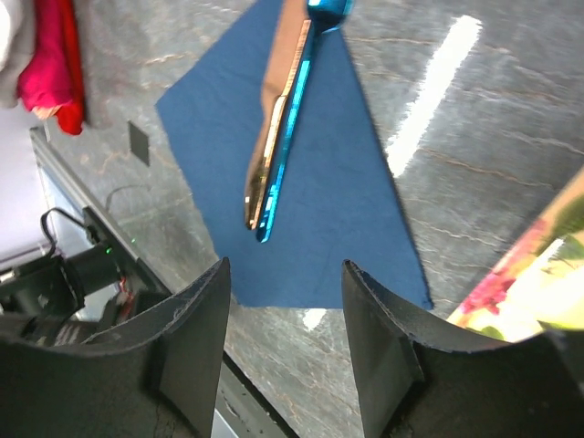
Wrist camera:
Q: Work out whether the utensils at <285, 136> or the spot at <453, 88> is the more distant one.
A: The utensils at <285, 136>.
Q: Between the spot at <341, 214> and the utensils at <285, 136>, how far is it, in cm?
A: About 6.1 centimetres.
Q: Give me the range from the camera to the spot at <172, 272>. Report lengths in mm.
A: About 435 millimetres.
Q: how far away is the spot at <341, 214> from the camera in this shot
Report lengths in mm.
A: About 221 millimetres.
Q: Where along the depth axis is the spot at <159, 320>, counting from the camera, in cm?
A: About 8.7 centimetres.
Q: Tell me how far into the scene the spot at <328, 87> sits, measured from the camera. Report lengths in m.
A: About 0.195 metres.
